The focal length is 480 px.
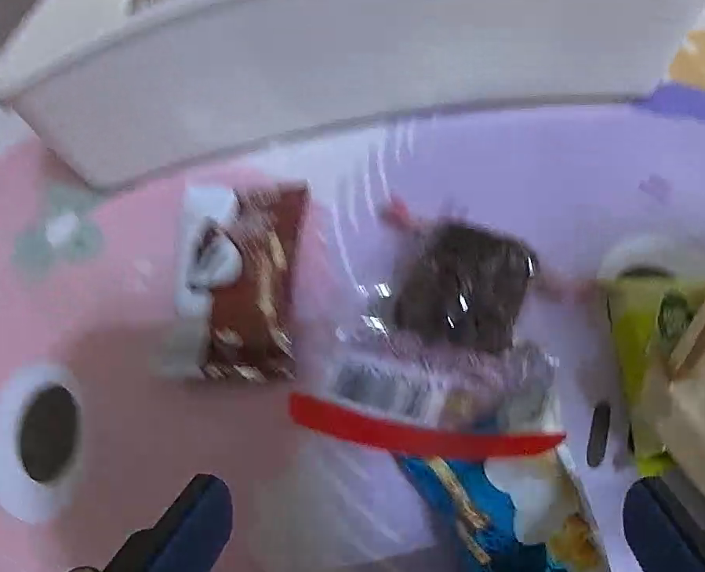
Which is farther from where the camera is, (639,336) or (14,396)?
(14,396)

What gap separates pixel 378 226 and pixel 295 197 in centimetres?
3.6

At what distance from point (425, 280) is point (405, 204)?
5.0 centimetres

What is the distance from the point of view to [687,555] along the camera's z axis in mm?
61

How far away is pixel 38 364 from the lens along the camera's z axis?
0.579 feet

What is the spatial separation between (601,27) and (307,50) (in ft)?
0.379

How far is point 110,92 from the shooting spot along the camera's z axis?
0.159 metres

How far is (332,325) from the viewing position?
16.3 centimetres

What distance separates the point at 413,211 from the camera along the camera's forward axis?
0.180 metres

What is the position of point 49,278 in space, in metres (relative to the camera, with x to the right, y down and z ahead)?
(-0.145, -0.008, 0.197)

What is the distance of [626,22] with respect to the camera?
15.2cm

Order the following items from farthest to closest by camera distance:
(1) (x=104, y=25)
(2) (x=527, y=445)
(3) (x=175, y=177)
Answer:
(1) (x=104, y=25) → (3) (x=175, y=177) → (2) (x=527, y=445)

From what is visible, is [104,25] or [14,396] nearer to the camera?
[14,396]

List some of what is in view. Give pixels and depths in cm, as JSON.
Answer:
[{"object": "brown packet", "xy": [248, 286], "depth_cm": 16.0}, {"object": "white bin", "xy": [361, 43], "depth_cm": 16.3}, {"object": "blue packet", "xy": [518, 544], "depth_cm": 10.3}, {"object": "dark cake", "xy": [456, 302], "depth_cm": 13.8}, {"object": "green packet", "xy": [640, 325], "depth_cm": 13.0}]

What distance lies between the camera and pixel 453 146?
19.3 centimetres

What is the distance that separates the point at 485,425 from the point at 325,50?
0.459 ft

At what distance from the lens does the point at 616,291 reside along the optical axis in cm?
14.0

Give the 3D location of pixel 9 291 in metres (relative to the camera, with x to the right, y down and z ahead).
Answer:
(-0.175, -0.003, 0.199)
